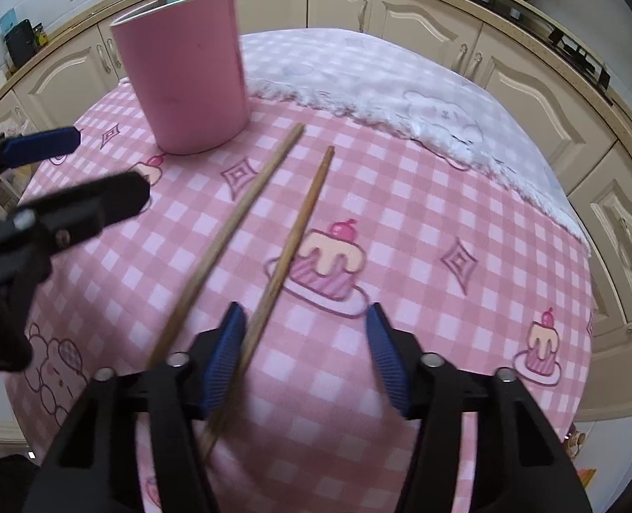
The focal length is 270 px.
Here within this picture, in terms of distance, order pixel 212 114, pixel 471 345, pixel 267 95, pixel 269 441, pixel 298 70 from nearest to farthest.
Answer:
pixel 269 441 < pixel 471 345 < pixel 212 114 < pixel 267 95 < pixel 298 70

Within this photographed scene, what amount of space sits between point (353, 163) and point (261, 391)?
0.144 meters

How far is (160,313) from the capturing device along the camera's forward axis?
0.396 ft

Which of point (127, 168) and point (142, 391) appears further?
point (127, 168)

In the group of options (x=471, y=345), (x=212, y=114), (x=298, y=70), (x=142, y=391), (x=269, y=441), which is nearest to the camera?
(x=142, y=391)

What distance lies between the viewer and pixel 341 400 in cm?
11.0

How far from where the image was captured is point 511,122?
0.682 feet

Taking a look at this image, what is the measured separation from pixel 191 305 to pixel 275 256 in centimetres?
5.1

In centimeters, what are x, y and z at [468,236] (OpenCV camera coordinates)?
(9.6, -1.1, 14.7)

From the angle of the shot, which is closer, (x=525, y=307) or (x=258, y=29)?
(x=525, y=307)

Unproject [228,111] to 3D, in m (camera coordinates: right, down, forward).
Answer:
(-0.058, -0.097, 0.153)

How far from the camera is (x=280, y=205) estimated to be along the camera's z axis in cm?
15.0

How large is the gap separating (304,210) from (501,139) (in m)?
0.206

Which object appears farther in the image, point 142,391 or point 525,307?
point 525,307

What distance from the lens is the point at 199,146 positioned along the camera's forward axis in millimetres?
162

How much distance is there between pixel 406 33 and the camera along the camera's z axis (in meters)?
0.553

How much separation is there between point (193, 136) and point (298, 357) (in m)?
0.151

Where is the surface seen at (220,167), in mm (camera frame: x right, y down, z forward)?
(-62, -58, 161)

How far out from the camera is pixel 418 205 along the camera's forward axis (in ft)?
0.507

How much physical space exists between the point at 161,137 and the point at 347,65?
0.194 m

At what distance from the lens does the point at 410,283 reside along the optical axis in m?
0.134

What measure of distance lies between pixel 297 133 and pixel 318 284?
10.6cm

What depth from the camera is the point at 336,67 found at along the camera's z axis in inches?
8.60
